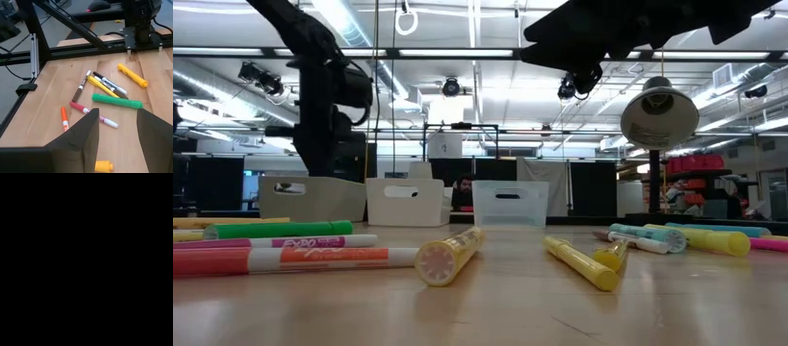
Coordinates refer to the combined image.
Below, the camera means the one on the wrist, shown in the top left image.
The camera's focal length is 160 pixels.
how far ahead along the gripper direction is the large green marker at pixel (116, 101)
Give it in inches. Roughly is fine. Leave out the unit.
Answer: 9
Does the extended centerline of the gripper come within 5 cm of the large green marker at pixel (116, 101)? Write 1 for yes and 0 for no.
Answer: 0
